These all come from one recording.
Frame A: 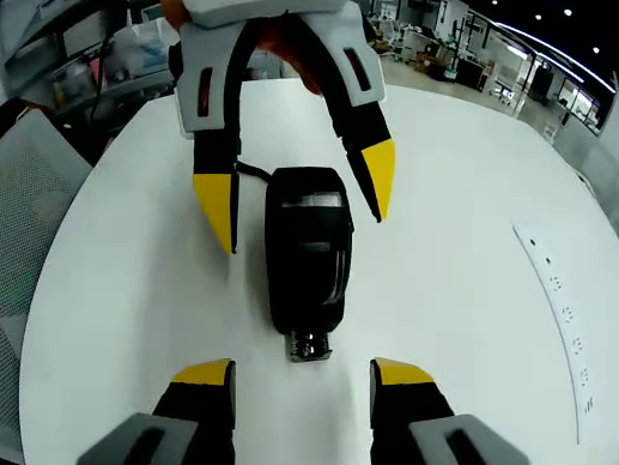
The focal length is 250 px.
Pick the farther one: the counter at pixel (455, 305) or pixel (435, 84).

Pixel (435, 84) is further away.

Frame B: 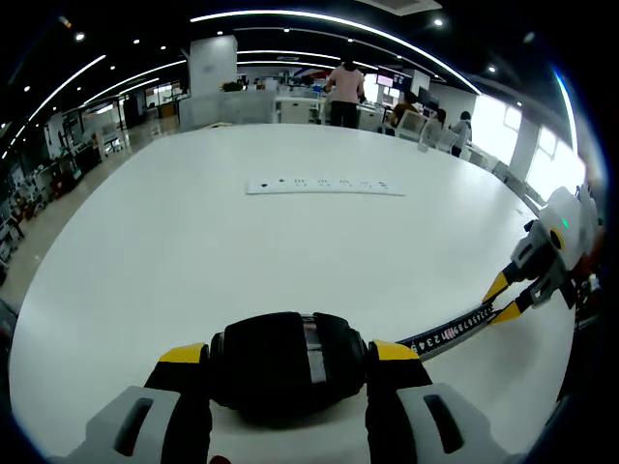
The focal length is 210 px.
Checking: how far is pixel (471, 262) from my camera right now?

Estimated at 24.0 cm.

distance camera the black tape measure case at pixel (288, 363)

Somewhere near 6.9 cm.

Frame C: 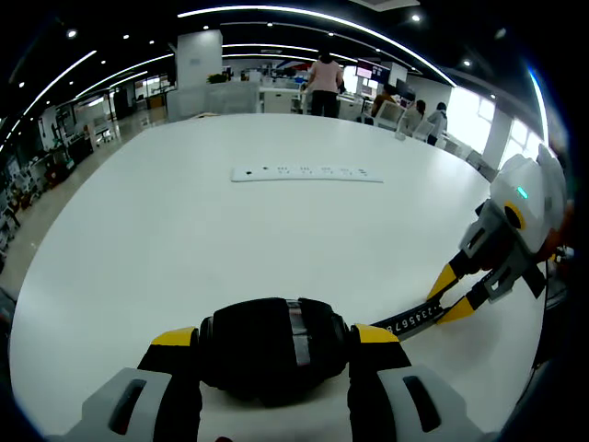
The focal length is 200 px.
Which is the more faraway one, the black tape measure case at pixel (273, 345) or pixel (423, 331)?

Pixel (423, 331) is deeper.

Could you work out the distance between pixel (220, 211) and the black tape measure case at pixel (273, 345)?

Roughly 21.7 cm.

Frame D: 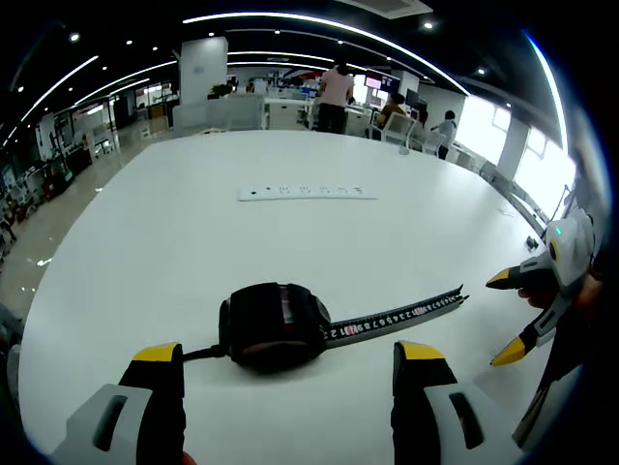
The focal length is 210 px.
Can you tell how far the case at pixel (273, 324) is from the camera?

12.3 cm or so.

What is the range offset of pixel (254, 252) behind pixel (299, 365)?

by 10.2 cm

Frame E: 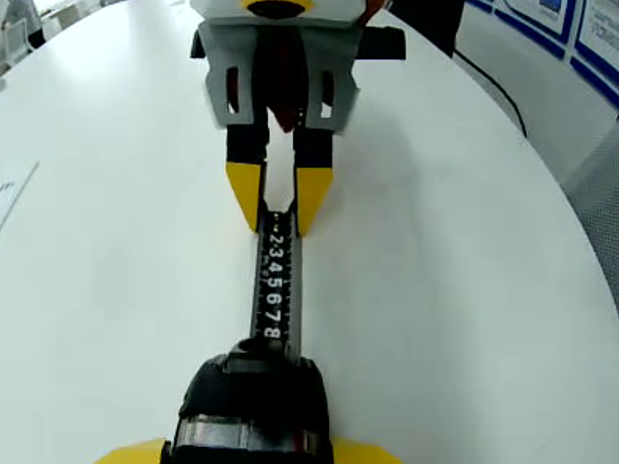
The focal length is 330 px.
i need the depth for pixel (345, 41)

About 16.1 cm from the camera.

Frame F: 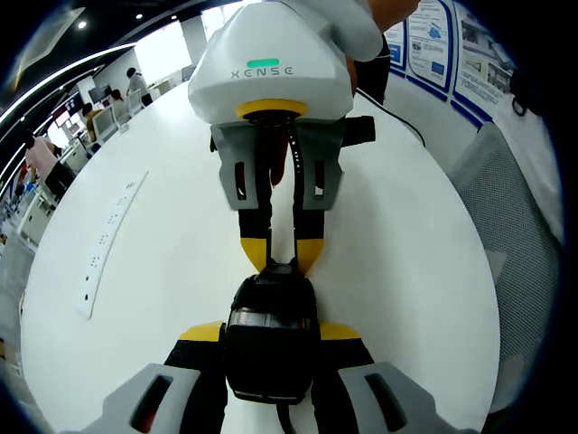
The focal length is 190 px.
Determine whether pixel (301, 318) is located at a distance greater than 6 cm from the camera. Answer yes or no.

yes

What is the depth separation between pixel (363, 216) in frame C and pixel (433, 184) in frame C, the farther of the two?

Approximately 14.7 cm.

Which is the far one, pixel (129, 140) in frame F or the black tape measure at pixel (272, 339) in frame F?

Pixel (129, 140) in frame F is deeper.

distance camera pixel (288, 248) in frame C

It's 21.9 cm away.

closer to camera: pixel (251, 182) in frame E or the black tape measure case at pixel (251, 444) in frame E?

That's the black tape measure case at pixel (251, 444) in frame E.

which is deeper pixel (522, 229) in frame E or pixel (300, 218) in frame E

The more distant is pixel (522, 229) in frame E.

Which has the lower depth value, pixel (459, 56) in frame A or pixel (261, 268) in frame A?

That would be pixel (261, 268) in frame A.

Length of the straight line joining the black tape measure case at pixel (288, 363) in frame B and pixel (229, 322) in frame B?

It comes to 11.2 cm.

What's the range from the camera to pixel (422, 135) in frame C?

272.8 cm or so.

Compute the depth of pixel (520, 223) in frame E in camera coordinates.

24.6 cm or so.

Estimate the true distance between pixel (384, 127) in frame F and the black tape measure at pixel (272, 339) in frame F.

Somewhere around 45.3 cm.

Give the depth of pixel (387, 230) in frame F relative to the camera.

Roughly 19.3 cm from the viewpoint.

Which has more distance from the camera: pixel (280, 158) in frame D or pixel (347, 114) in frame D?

Pixel (347, 114) in frame D is further away.

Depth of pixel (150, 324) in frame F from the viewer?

15.7 cm from the camera.

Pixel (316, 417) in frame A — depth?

Looks like 12.8 cm.

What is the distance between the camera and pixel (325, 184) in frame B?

Somewhere near 35.5 cm.

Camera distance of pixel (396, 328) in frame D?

Around 20.4 cm.

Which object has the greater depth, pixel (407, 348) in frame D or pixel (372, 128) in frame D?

Pixel (372, 128) in frame D, it's more distant.

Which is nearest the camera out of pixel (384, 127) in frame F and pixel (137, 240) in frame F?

That's pixel (137, 240) in frame F.

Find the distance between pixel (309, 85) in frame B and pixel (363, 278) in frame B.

Looks like 608.7 cm.

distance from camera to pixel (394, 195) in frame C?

I'd estimate 33.0 cm.

